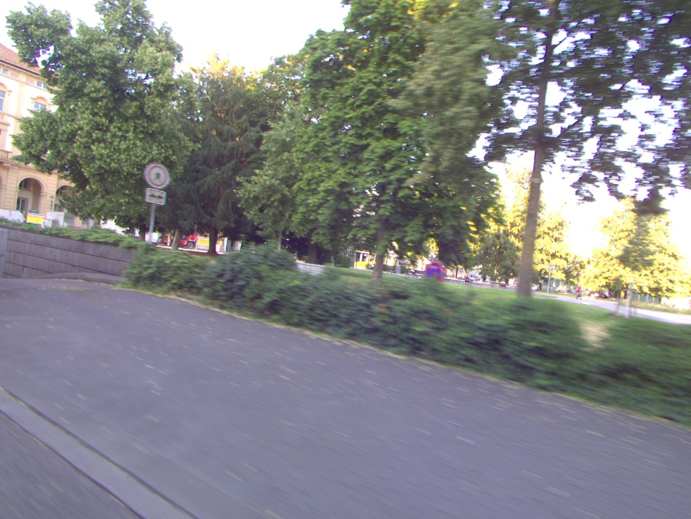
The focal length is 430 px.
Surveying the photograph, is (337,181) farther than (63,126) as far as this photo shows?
No

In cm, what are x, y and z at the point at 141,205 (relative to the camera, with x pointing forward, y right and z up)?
(2236, -1033, 264)

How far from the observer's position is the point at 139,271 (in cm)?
1112

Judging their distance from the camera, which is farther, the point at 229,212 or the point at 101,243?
the point at 229,212

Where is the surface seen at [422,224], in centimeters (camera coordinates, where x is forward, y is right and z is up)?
(1656, 302, 132)

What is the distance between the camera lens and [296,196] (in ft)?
74.8

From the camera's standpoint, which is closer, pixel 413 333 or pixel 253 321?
pixel 413 333

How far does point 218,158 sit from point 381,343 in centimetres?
3299

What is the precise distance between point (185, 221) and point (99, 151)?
823 cm

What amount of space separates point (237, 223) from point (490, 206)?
832 inches

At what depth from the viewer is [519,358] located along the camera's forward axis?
5668 millimetres

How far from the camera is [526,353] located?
5656mm

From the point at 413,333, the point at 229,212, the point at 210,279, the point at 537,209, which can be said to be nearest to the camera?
the point at 413,333

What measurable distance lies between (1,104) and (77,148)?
40.5 m

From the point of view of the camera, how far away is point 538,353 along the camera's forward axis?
18.5ft

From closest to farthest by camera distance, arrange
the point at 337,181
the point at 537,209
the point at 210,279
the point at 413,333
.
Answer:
the point at 413,333, the point at 210,279, the point at 537,209, the point at 337,181

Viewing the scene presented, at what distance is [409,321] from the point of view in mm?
6619

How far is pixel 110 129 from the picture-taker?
822 inches

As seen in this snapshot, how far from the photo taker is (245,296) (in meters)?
8.91

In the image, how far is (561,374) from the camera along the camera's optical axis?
5475 mm

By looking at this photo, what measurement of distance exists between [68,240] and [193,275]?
672cm

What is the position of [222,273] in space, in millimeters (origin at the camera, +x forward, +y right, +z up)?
(9227, -2594, -280)

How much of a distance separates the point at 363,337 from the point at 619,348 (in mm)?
3789
